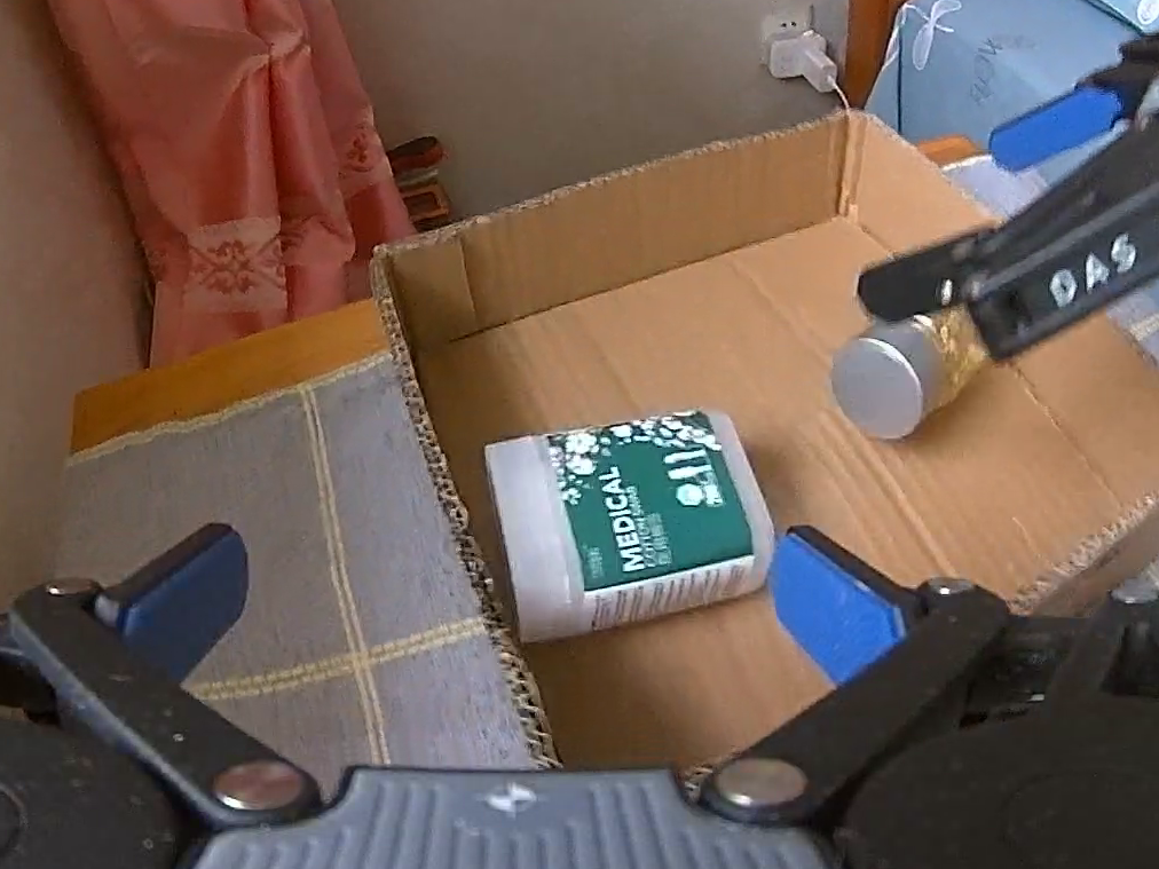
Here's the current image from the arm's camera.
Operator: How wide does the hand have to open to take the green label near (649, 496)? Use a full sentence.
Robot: To fit around the green label near (649, 496), the fingers should spread 5.3 centimeters.
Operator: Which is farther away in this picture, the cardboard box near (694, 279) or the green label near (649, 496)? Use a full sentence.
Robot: Between the cardboard box near (694, 279) and the green label near (649, 496), the object deeper in the scene is the cardboard box.
